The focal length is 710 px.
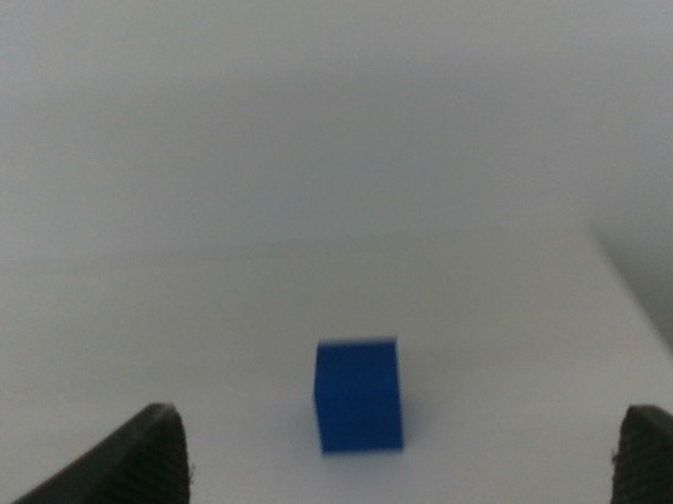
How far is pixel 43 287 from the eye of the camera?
23.11 inches

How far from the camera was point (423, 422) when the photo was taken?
442 mm

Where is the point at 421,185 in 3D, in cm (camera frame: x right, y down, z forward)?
(7.8, -6.1, 65.0)

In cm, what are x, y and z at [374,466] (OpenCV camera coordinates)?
(2.2, 12.6, 41.6)

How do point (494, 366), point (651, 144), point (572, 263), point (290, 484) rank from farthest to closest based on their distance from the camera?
point (651, 144) > point (572, 263) > point (494, 366) > point (290, 484)

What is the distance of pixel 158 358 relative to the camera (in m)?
0.510

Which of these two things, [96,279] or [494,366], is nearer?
[494,366]

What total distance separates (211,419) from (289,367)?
64 mm

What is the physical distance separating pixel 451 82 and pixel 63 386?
14.97 inches

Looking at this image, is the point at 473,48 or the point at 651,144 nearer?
the point at 473,48

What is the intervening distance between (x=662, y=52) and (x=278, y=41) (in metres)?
0.318

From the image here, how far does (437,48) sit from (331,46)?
0.283 feet

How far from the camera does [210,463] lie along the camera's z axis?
42.6 centimetres

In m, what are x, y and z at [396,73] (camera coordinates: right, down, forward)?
(0.050, -0.149, 0.594)

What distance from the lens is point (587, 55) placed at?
1.920ft

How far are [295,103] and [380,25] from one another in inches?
3.78

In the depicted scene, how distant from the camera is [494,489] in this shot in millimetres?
398

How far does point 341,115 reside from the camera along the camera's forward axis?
0.615 m

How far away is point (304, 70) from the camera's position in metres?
0.593

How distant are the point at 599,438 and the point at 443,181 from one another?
0.293 metres

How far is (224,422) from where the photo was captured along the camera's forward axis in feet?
1.489

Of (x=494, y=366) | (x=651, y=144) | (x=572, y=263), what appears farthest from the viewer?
(x=651, y=144)
